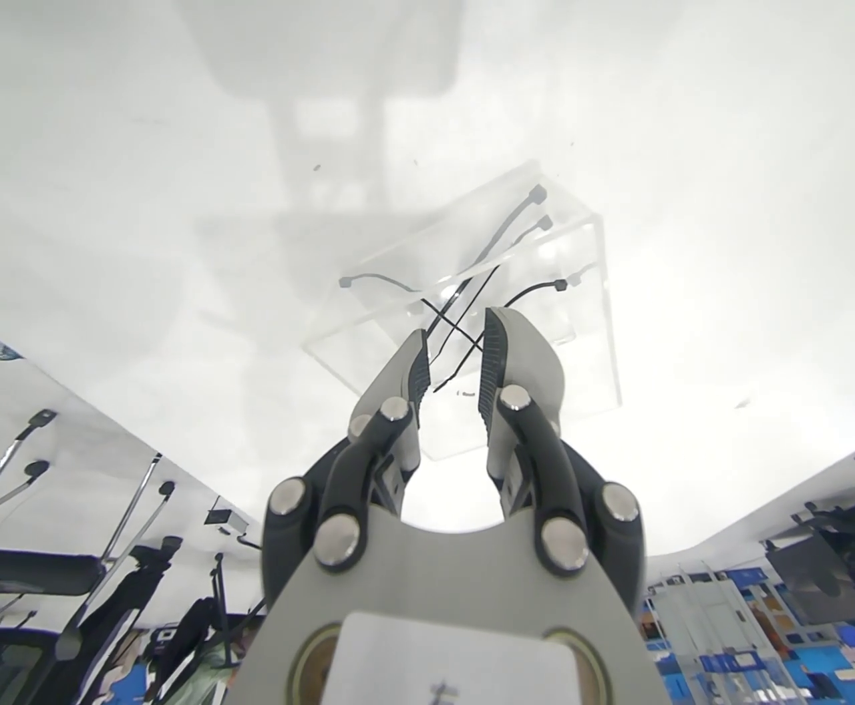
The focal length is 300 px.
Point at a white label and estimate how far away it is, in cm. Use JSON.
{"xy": [387, 659], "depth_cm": 4.3}
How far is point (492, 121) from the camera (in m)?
0.096
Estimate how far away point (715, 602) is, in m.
3.662
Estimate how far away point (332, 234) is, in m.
0.116
